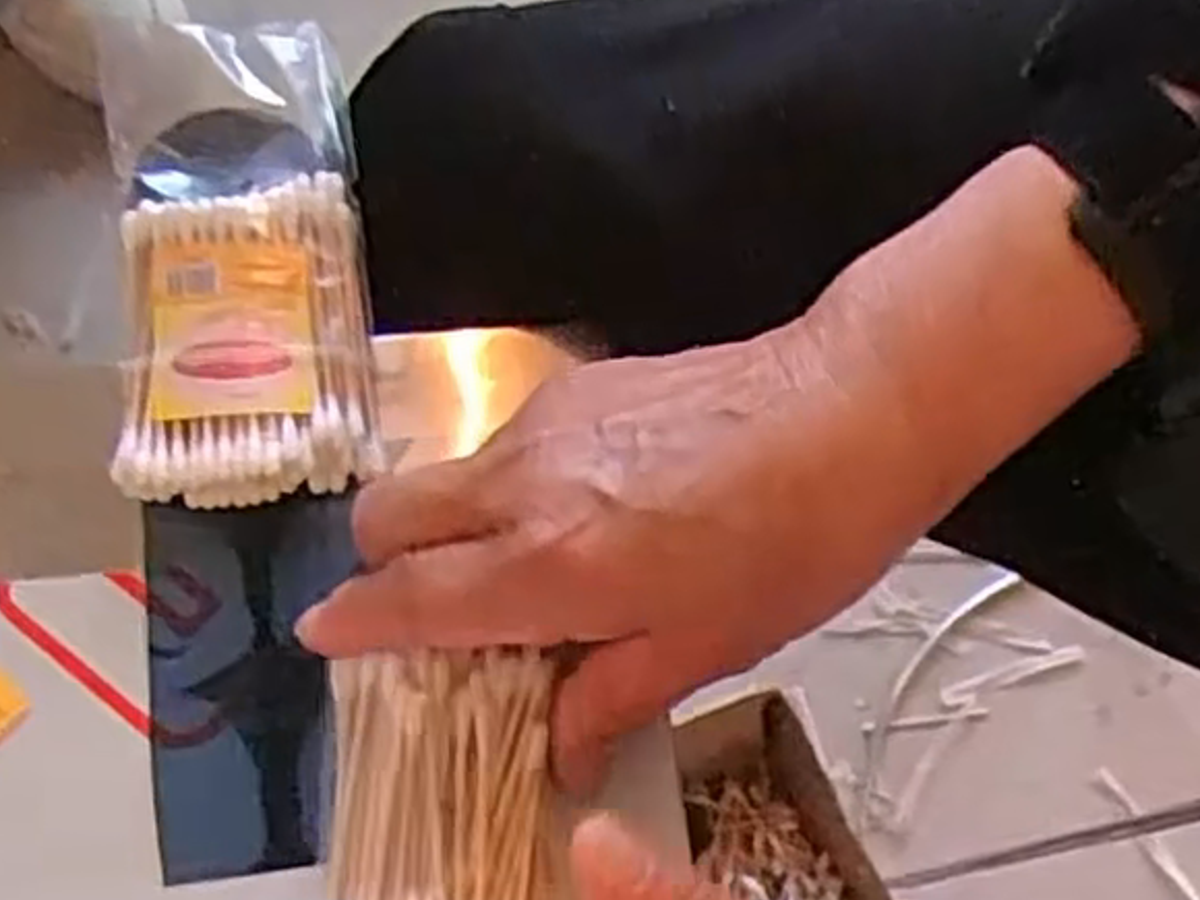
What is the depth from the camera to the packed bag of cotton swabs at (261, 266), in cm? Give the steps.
Edges: (233, 32), (242, 509)
Real size across the view: about 12.2 cm
Size in the image = sqrt((242 - 233)^2 + (509 - 32)^2) = 477 px
Focal length: about 1430 px
Depth = focal length * real size / size in the image = 1430 * 12.2 / 477 = 36.6 cm
